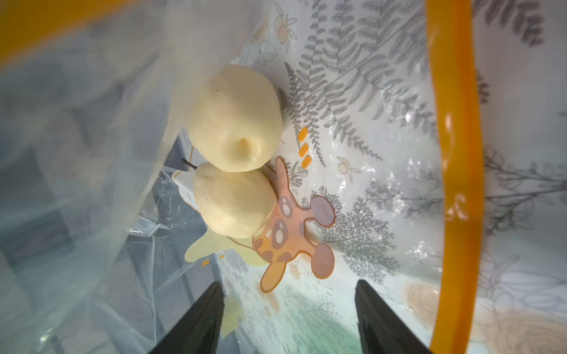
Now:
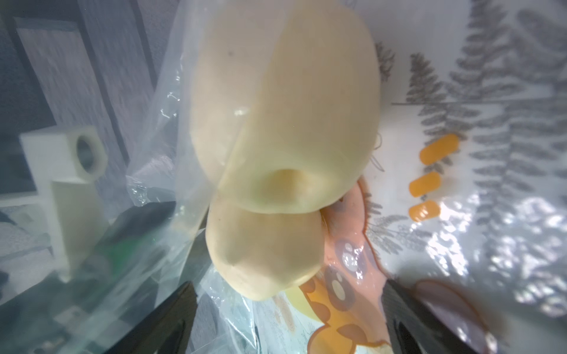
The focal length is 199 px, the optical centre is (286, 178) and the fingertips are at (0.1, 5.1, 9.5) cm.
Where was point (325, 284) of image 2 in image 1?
[271, 237]
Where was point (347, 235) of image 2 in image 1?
[282, 192]
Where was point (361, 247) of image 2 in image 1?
[288, 197]
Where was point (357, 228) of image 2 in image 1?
[285, 184]
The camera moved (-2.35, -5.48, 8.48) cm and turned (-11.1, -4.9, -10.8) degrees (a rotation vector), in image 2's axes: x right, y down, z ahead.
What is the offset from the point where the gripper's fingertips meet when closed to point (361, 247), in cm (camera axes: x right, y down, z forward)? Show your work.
Same point in image 1: (288, 197)
Lens distortion: small
Corrected for the turn = (288, 197) rotated by (11.1, 4.9, 10.8) degrees = (305, 160)
Disparity in y = 160 − 247 = -87 px
Pixels from centre = 160 − 178 = -18 px
Depth = (focal length × move down − pixels from centre × move ahead) / disparity = (199 × (-5.48) − (-18) × 8.48) / (-87) = (-1090.52 − (-152.64)) / (-87) = -937.88 / (-87) = 10.8 cm
Right of the camera ≈ 4.1 cm
Down from the camera ≈ 3.5 cm
Offset = (right, down, depth) − fingertips = (4.1, 3.5, 10.8) − (0.1, 5.1, 9.5) = (4.0, -1.6, 1.3) cm
Between the fingers? no
